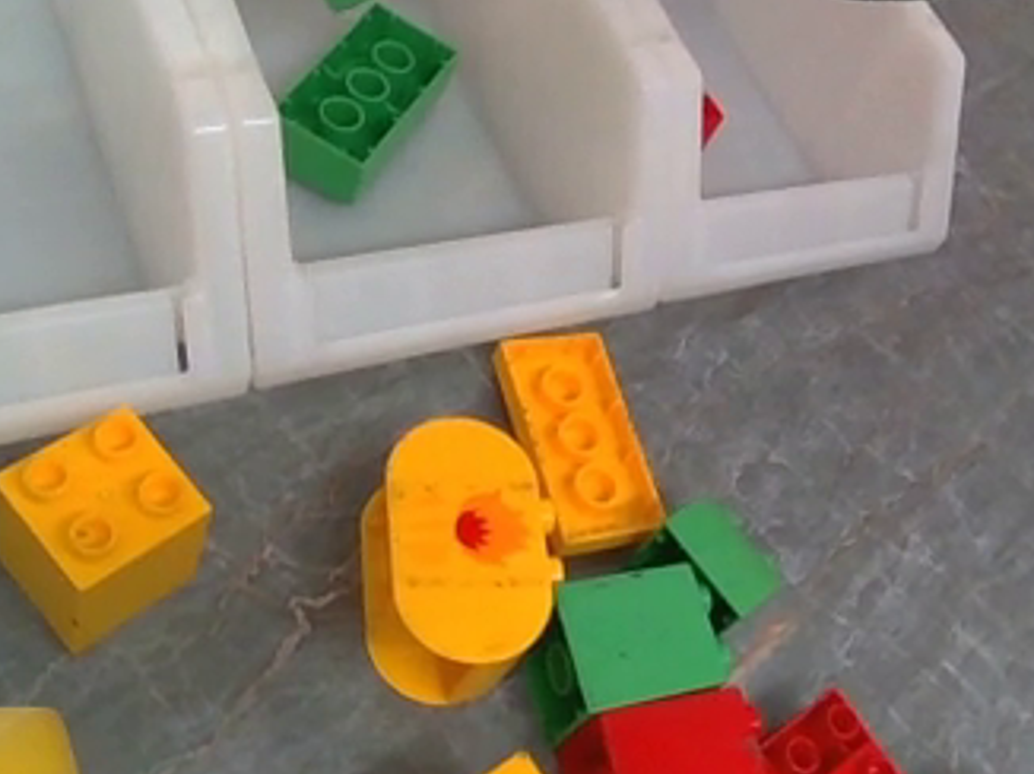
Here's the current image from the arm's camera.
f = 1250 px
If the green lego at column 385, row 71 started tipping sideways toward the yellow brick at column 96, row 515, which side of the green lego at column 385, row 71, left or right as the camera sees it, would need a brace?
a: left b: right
a
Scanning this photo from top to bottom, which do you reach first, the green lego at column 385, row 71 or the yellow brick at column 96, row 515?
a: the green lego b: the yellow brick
a
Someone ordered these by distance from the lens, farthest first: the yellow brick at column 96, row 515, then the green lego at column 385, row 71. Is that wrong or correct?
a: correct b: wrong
b
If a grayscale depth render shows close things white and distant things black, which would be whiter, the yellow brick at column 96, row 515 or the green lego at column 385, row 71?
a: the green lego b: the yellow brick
b
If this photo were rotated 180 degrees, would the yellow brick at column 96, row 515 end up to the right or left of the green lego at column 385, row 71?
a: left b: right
b
